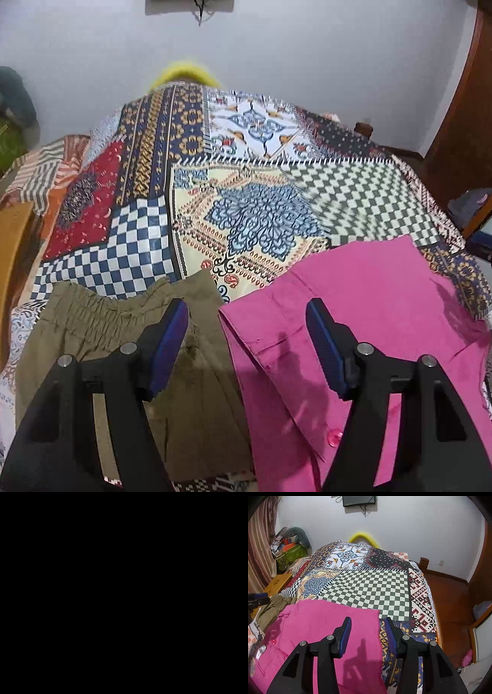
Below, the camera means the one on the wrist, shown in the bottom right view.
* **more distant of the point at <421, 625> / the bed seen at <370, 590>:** bed seen at <370, 590>
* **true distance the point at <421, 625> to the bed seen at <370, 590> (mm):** 186
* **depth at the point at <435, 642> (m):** 0.063
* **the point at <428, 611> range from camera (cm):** 22.2
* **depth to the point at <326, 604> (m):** 0.241
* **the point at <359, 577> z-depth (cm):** 34.9
